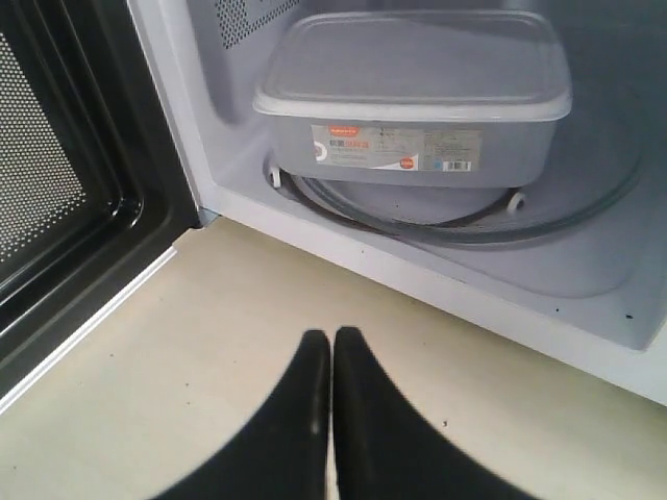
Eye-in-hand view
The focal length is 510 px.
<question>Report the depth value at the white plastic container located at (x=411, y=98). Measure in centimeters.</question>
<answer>29.4 cm.</answer>
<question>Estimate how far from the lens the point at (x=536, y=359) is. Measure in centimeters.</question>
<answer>30.7 cm.</answer>
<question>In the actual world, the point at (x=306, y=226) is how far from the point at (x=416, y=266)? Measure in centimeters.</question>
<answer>7.6 cm.</answer>
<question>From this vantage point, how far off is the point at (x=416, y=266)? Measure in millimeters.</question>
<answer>300 mm.</answer>
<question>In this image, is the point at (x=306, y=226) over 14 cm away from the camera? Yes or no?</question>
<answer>Yes.</answer>
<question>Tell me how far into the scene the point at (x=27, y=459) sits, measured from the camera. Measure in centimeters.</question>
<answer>27.8 cm.</answer>
